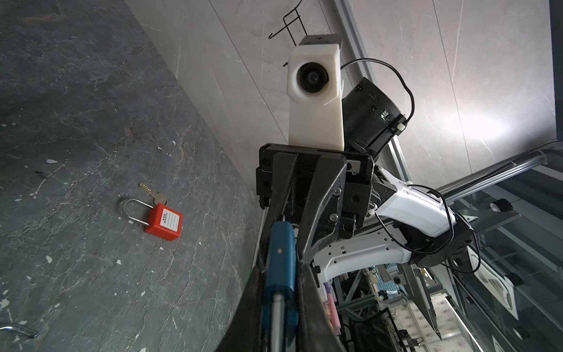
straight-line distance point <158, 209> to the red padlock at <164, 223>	0.023 m
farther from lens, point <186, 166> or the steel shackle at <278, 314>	Point <186, 166>
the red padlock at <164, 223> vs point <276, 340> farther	The red padlock at <164, 223>
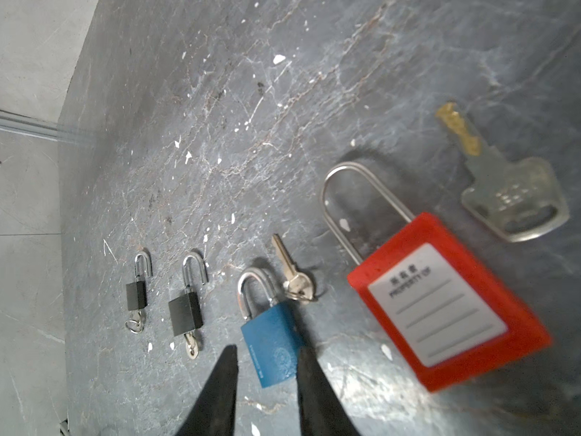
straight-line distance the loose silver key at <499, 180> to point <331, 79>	0.086 m
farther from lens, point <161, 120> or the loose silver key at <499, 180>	Point <161, 120>
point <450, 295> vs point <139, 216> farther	Point <139, 216>
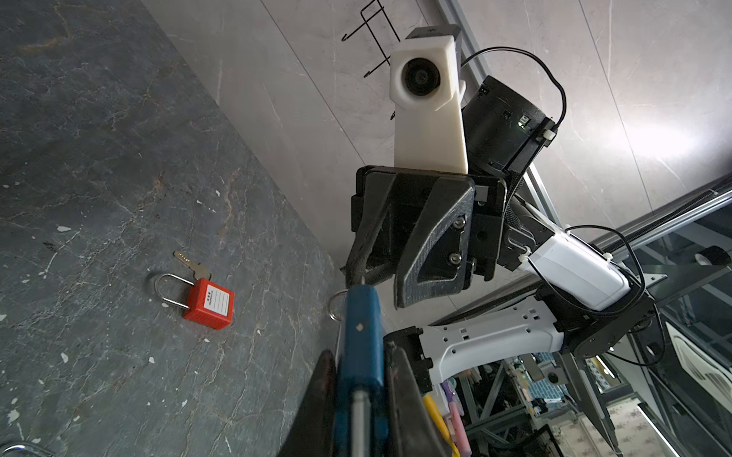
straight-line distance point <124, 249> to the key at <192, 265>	0.072 m
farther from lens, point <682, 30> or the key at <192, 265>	Point <682, 30>
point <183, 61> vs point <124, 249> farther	Point <183, 61>
